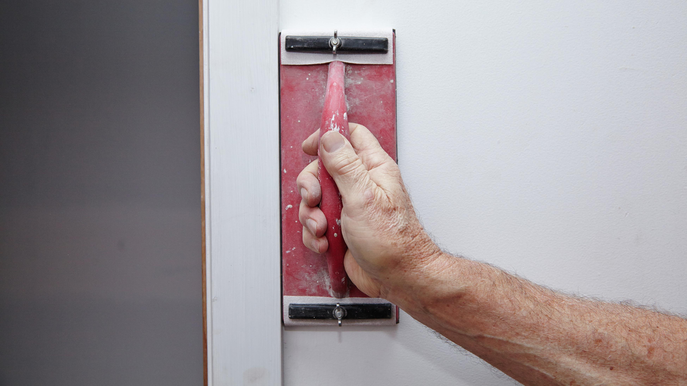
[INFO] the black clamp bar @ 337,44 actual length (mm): 84
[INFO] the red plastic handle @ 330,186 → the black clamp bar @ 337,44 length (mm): 122
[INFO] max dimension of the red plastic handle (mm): 169
